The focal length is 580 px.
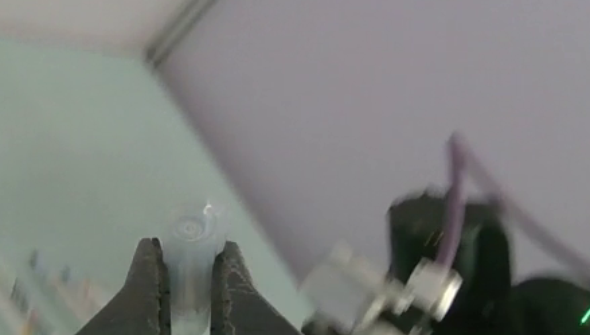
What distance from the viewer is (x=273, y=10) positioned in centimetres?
88.5

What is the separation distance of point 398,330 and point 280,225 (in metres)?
0.626

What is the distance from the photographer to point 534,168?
0.762m

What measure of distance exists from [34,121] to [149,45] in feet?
1.188

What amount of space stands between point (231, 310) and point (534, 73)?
0.736 m

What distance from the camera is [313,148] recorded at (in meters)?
0.875

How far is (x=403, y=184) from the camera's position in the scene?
82.6 centimetres

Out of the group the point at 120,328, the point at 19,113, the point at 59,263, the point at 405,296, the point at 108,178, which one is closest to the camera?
the point at 120,328

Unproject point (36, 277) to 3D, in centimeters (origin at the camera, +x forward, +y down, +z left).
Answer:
(50.0, 10.2, 23.8)

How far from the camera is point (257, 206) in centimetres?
91.7

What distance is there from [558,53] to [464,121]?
0.425 feet

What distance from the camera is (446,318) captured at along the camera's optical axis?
37.8 centimetres

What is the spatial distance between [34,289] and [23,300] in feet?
0.073

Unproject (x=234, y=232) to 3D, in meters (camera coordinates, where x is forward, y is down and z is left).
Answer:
(0.810, 0.091, 0.087)

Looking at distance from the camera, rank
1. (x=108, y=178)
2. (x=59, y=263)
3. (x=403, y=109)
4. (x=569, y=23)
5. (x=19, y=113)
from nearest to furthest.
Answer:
(x=59, y=263) < (x=19, y=113) < (x=108, y=178) < (x=569, y=23) < (x=403, y=109)

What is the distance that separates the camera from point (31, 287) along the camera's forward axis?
0.488 m

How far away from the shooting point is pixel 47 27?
741 millimetres

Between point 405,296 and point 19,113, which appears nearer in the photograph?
point 405,296

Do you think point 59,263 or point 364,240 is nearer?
point 59,263

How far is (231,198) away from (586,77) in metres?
0.473

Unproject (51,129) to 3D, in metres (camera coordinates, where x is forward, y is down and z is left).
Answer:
(0.642, -0.044, 0.285)

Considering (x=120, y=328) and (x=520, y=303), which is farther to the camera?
(x=520, y=303)

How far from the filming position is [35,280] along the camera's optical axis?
0.496m
